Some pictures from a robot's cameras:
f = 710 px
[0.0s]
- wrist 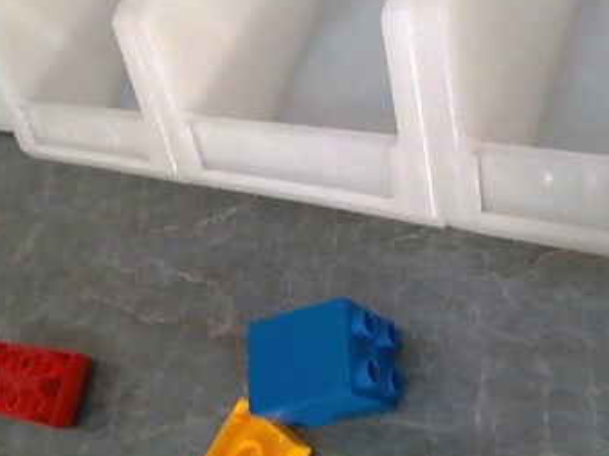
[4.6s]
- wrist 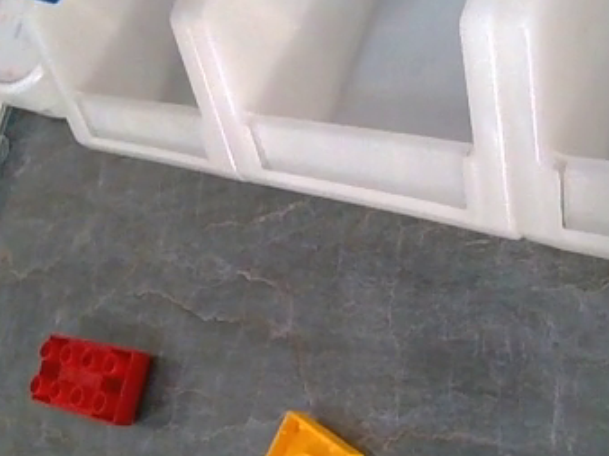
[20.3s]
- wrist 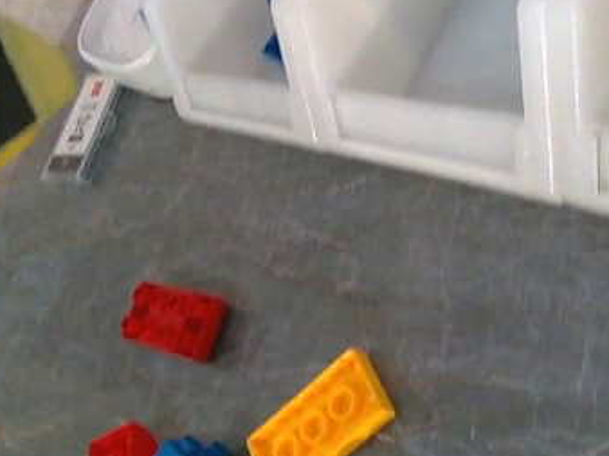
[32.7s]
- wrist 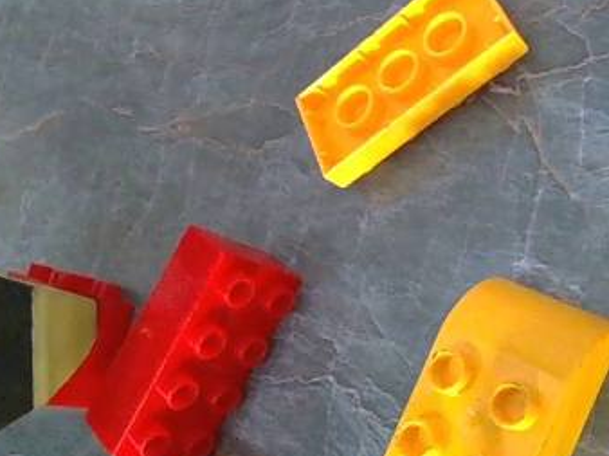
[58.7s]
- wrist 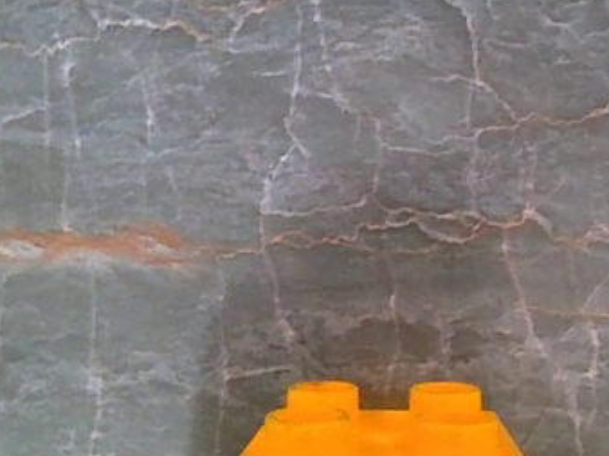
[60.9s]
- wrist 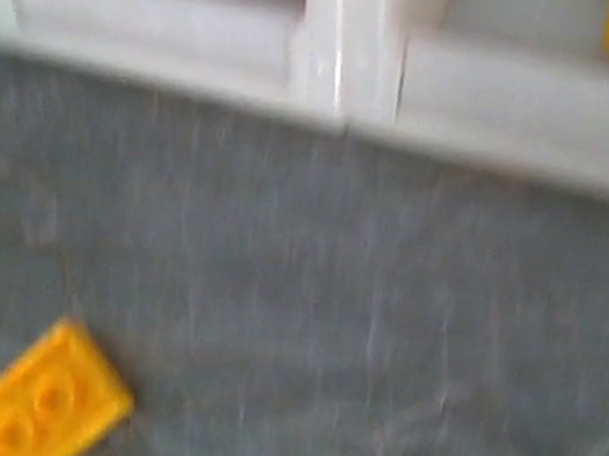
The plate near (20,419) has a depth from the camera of 21.5 centimeters.
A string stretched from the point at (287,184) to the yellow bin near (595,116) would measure 9.9 centimeters.
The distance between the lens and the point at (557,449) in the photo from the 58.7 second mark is 9.5 centimeters.
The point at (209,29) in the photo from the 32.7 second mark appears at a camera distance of 27.6 centimeters.
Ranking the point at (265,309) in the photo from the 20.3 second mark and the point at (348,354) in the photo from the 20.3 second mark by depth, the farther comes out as the point at (265,309) in the photo from the 20.3 second mark.
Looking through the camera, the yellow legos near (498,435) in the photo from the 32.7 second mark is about 13.6 centimeters away.
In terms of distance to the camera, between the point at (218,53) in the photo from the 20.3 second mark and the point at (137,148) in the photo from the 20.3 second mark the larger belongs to the point at (137,148) in the photo from the 20.3 second mark.
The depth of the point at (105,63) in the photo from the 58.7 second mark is 10.6 centimeters.
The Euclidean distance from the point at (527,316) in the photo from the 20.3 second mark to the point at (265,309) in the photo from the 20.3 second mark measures 13.7 centimeters.
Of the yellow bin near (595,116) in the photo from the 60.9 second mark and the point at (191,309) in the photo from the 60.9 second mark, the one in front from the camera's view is the yellow bin near (595,116) in the photo from the 60.9 second mark.
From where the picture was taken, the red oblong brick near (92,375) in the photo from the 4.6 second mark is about 31.7 centimeters away.
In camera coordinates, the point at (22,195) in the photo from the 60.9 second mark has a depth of 25.0 centimeters.
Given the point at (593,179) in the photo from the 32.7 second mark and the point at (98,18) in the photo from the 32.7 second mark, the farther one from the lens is the point at (98,18) in the photo from the 32.7 second mark.
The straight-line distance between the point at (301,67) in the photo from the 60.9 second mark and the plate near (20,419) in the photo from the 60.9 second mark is 13.1 centimeters.
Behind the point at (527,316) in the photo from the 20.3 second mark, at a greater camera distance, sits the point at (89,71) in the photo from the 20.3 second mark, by 34.3 centimeters.
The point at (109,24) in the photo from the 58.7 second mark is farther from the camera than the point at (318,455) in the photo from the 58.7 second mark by 3.6 centimeters.
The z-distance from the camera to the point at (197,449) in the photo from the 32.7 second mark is 20.6 centimeters.
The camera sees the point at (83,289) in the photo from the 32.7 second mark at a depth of 24.5 centimeters.
